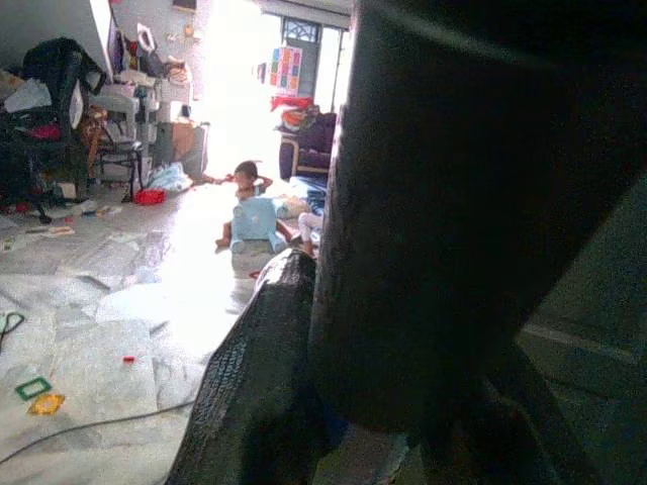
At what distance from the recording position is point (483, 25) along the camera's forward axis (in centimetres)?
5.2

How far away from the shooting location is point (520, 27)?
0.05m

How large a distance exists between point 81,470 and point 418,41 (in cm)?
128.1

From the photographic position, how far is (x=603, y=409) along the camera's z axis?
73.2 centimetres

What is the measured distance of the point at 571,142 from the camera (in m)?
0.06

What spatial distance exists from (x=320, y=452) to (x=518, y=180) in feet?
0.17

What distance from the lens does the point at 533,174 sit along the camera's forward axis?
0.190ft

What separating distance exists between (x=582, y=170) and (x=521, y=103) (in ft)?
0.04

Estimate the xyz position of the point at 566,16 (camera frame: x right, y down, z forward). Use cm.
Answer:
(2.8, -2.6, 4.8)

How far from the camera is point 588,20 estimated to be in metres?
0.05

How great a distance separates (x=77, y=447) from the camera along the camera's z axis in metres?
1.06

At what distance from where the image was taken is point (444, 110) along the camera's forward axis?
2.28 inches

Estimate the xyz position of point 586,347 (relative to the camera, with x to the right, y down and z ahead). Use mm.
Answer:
(456, 194, 715)

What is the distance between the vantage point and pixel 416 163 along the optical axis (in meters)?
0.06

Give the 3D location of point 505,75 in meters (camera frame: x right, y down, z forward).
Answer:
(0.023, -0.021, 0.053)

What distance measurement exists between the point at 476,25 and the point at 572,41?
11mm

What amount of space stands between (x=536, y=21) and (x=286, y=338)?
5.5 centimetres
